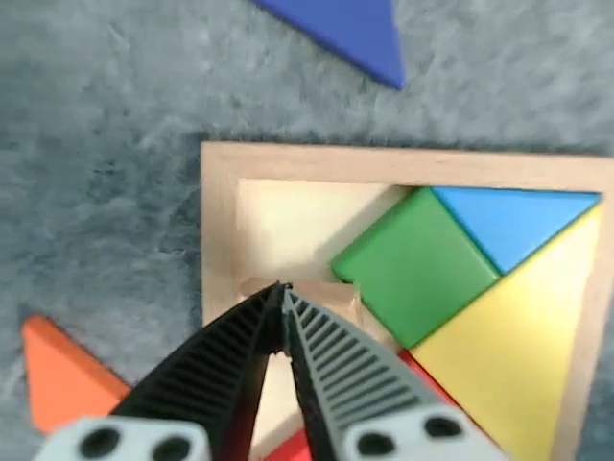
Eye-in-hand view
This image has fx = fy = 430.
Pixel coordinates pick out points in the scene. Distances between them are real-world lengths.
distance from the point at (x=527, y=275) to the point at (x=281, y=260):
71 mm
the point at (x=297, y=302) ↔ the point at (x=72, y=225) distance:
73 mm
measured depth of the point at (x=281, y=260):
131 mm
